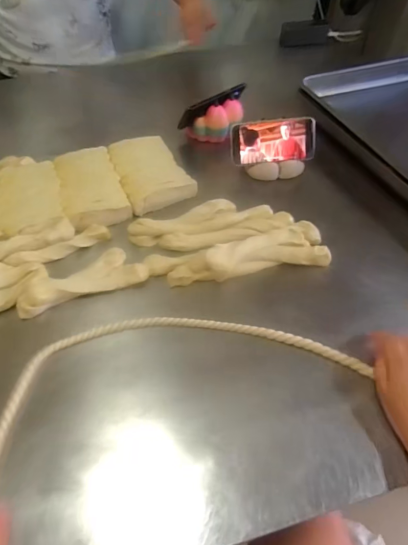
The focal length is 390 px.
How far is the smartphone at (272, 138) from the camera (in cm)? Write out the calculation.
Edge pixels: (230, 145), (315, 138)
Physical size across the view ≈ 15.4 cm
Size in the image = √((315 − 230)² + (145 − 138)²) = 85 px
Distance = focal length × physical size ÷ size in the image = 390 × 15.4 ÷ 85 = 70.7 cm
